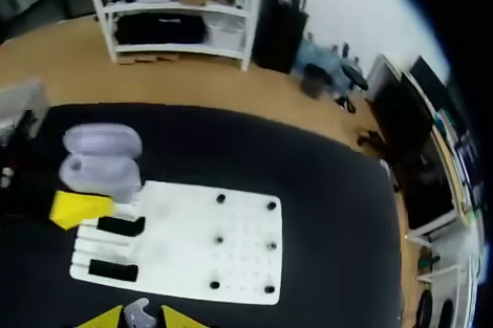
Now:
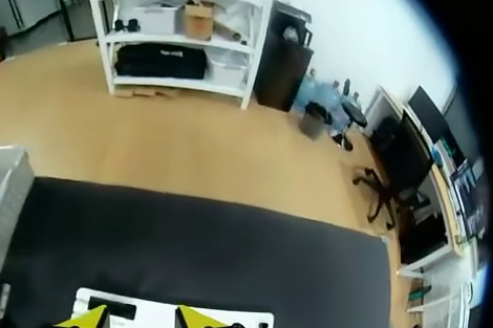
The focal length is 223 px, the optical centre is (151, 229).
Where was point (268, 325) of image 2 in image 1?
[275, 205]
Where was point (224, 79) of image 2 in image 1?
[223, 42]
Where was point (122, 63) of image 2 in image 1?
[122, 32]
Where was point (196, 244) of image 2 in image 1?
[200, 139]
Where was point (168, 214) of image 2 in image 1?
[173, 118]
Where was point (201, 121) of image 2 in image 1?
[204, 80]
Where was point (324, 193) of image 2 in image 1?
hidden
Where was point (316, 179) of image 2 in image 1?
hidden
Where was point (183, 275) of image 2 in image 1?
[190, 161]
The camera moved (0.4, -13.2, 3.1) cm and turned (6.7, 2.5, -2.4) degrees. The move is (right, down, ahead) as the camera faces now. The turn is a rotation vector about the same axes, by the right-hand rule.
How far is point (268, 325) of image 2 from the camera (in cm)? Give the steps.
In image 1: (275, 205)
Lens distortion: too large to triangulate
Depth by eye ≈ 27.6 cm
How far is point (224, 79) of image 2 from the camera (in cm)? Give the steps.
In image 1: (223, 42)
Lens distortion: too large to triangulate
Depth by eye ≈ 136.7 cm
